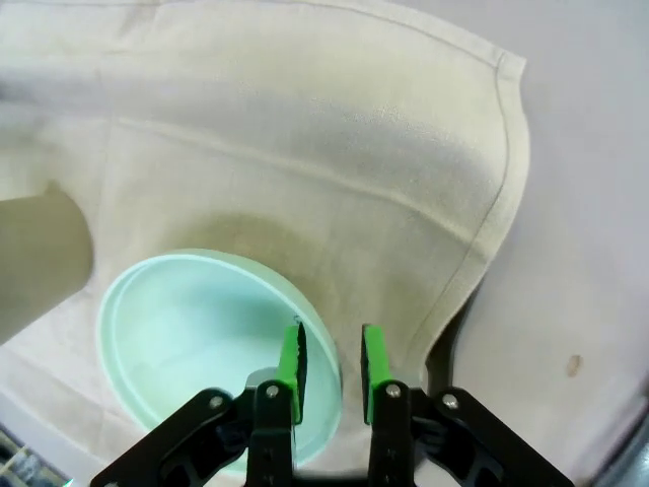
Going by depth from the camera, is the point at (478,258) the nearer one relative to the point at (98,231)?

yes

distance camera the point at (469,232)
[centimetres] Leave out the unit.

14.3

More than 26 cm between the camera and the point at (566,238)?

no

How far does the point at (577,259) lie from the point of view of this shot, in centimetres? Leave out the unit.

16.2

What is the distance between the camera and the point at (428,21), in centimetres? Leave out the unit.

14.2

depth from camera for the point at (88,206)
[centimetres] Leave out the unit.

18.5

